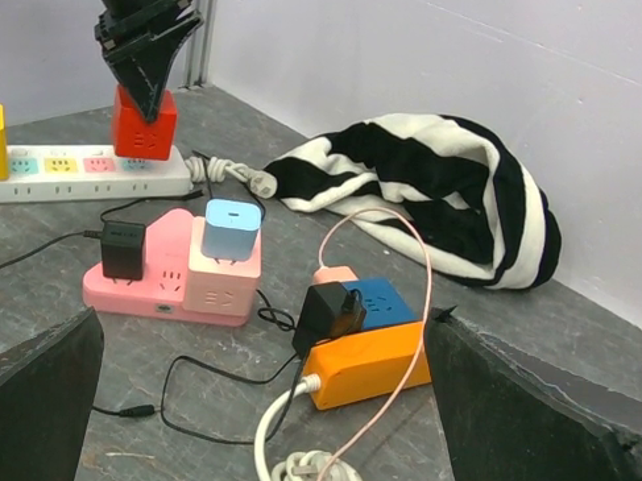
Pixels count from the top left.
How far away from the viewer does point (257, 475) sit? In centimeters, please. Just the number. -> 40.5
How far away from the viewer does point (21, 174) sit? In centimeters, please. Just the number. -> 58.1
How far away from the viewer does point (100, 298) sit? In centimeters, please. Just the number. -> 48.1
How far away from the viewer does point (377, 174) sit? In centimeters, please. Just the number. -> 70.5
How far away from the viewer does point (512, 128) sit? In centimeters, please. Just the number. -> 73.8
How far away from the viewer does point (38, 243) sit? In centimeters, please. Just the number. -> 54.5
